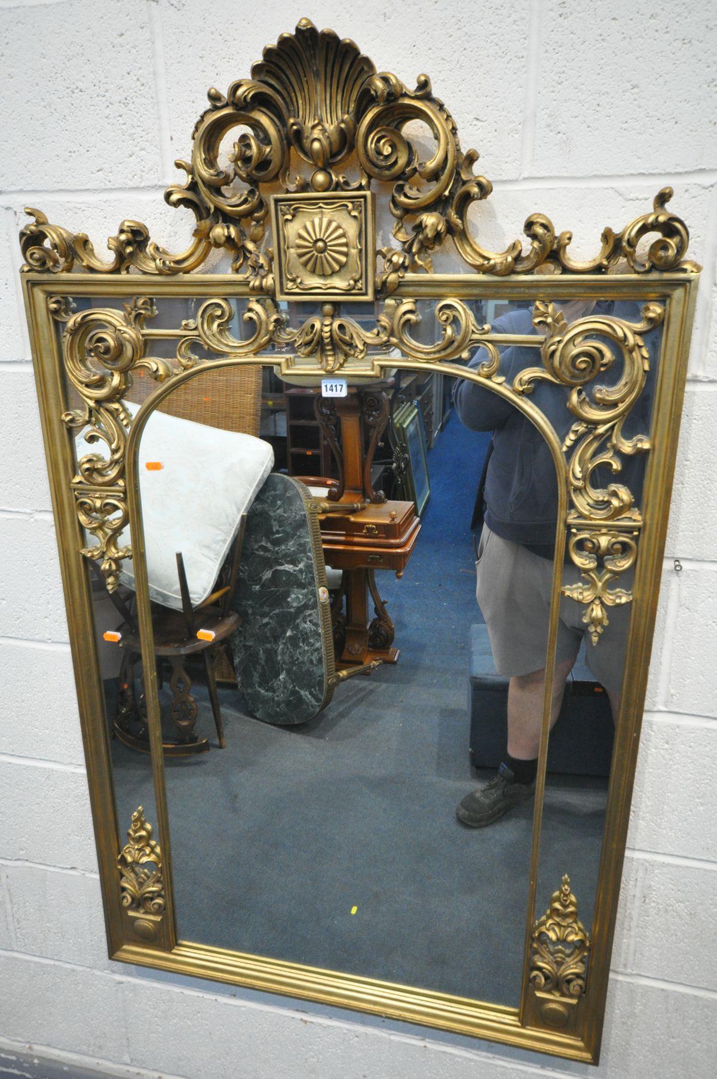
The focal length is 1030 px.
> will need to grip the mirror glass, how wide is it
A: 0.8 m
B: 0.2 m
C: 0.1 m
D: 0.4 m
A
> I'd like to know the width of the gilt frame.
A: 0.5 m
B: 0.9 m
B
> How far from the camera would you say the gilt wood mirror is?
A: 11.9 m
B: 1.7 m
C: 3.3 m
D: 6.2 m
B
> Give me the range from the camera to the gilt frame.
A: 3.1 m
B: 1.5 m
B
> Work out how long the gilt wood mirror is.
A: 1.6 m
B: 0.7 m
A
